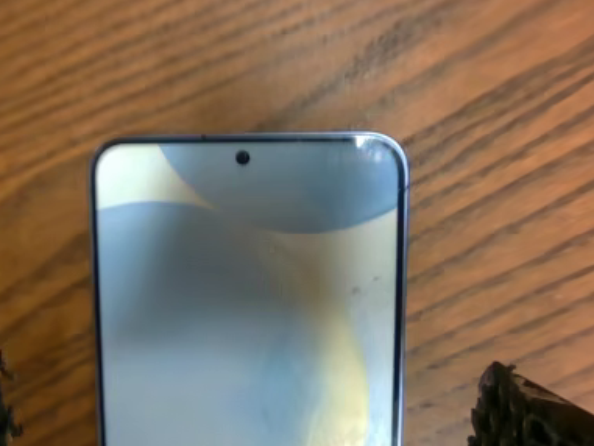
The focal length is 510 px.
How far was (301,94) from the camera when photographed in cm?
12.3

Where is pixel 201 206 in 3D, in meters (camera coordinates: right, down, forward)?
(-0.022, -0.004, 0.116)

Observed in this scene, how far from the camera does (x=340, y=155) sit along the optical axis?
0.116 metres

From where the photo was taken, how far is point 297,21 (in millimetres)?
121

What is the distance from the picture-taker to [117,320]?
119 millimetres

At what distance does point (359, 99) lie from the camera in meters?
0.124

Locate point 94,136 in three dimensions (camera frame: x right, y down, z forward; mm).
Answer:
(-51, -22, 123)

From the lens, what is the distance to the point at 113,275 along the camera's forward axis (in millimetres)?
118

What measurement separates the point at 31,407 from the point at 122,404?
0.099 feet

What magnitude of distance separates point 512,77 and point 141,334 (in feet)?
0.353

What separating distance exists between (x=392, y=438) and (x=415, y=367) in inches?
0.73

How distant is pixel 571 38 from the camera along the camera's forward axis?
0.124 meters

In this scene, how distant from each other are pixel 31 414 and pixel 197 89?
0.098m

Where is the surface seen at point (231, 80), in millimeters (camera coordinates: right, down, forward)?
(-16, -35, 123)

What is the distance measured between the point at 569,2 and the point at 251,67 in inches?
2.96

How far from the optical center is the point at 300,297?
0.391 ft

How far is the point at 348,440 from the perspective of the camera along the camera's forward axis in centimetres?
12.3

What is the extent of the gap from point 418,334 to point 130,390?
0.240 ft
